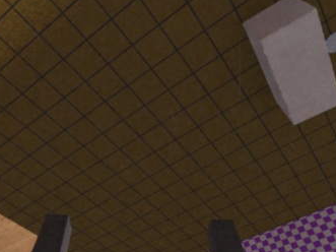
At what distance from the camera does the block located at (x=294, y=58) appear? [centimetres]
Around 22.6 centimetres.
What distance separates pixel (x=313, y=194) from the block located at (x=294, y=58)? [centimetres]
Roughly 22.4 centimetres in a straight line.
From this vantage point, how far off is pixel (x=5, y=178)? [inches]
The depth is 12.4 inches.
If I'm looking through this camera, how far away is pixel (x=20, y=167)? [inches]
Approximately 12.2 inches.
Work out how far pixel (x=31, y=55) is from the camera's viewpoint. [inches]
Pixel (x=31, y=55) sits about 9.4 inches away.
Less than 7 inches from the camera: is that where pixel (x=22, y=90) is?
No.
